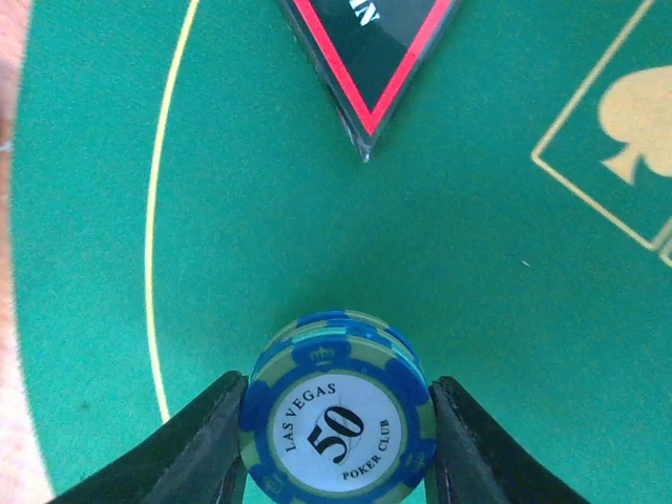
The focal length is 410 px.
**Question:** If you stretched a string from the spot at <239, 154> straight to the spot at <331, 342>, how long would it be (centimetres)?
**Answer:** 5.4

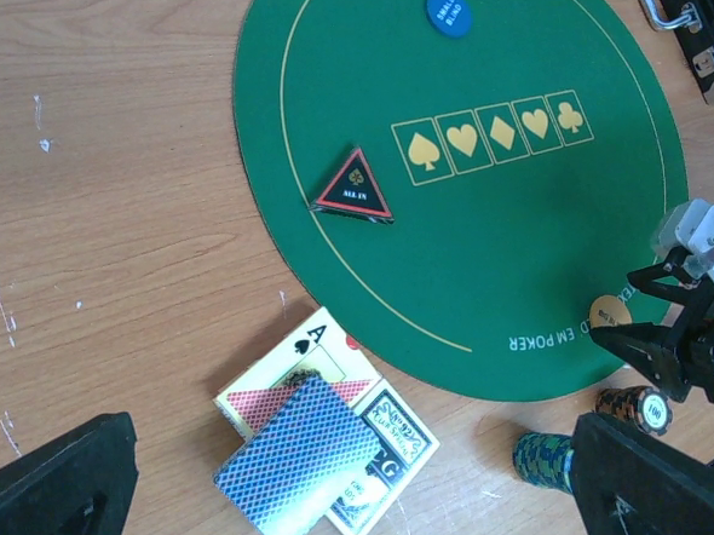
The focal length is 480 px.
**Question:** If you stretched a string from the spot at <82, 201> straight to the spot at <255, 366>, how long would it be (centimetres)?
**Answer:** 15.4

